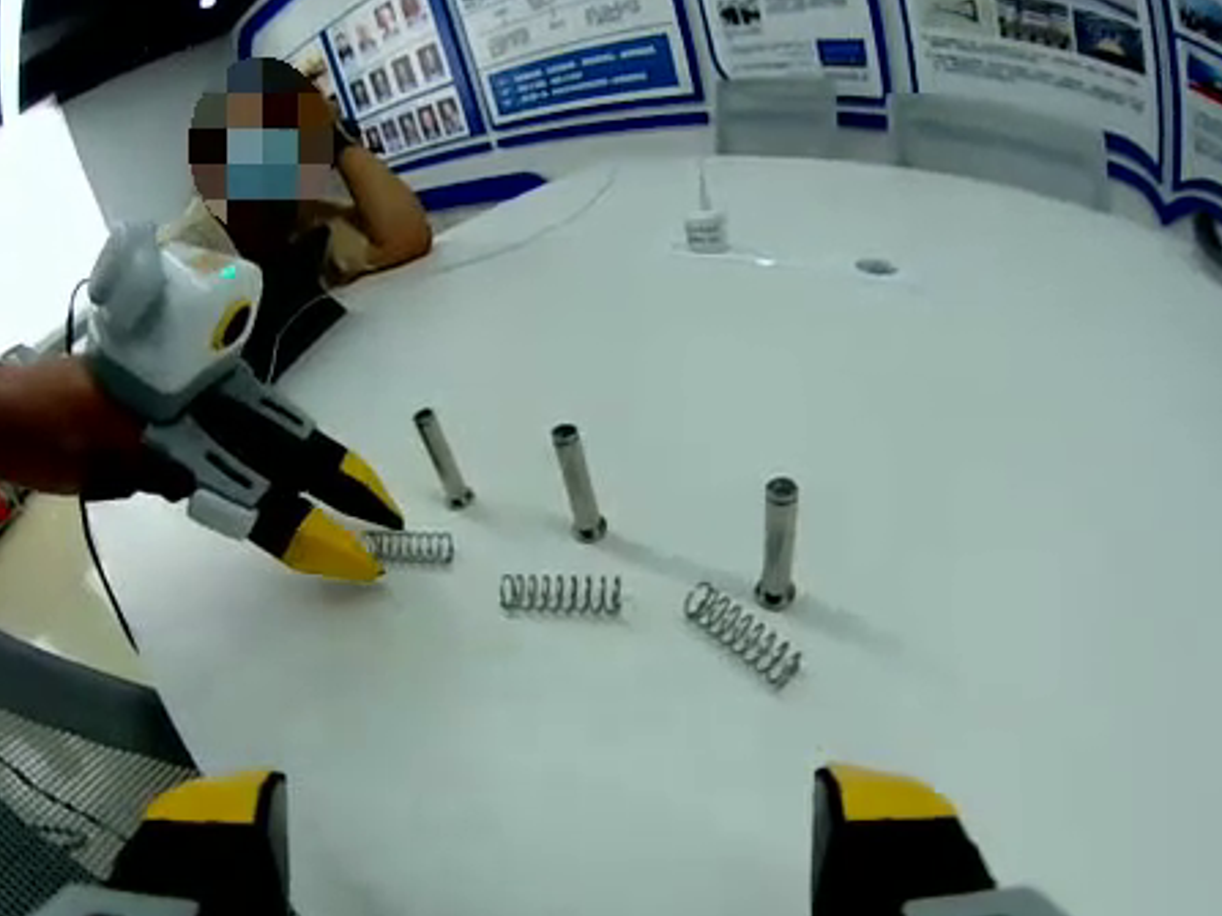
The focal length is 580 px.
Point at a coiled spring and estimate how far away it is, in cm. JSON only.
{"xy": [526, 594], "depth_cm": 24.6}
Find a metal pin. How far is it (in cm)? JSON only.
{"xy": [586, 515], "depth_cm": 26.2}
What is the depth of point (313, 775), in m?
0.206
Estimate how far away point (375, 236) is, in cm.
75.1
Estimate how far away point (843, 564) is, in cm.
22.1
